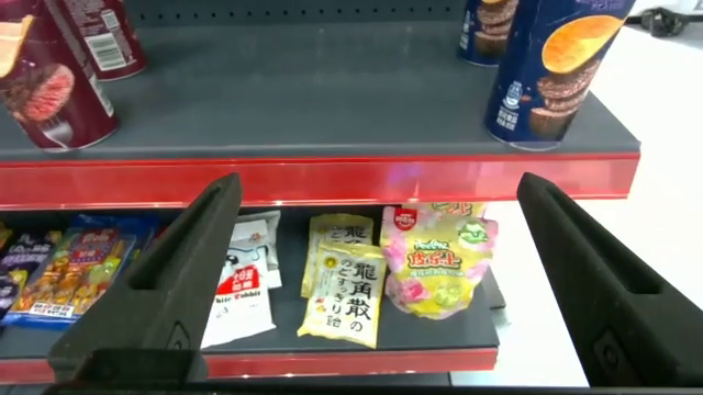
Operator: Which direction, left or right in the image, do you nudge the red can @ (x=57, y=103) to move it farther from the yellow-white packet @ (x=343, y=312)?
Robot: left
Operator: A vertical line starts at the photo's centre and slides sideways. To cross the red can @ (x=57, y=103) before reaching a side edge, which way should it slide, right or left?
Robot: left
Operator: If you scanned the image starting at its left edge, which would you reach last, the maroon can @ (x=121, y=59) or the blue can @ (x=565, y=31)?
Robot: the blue can
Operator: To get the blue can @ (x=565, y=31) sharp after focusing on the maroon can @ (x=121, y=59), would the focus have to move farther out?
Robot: no
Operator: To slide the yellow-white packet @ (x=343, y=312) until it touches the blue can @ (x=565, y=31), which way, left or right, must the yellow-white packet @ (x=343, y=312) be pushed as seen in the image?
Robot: right
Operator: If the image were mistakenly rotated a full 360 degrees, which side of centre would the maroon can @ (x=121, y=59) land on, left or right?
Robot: left
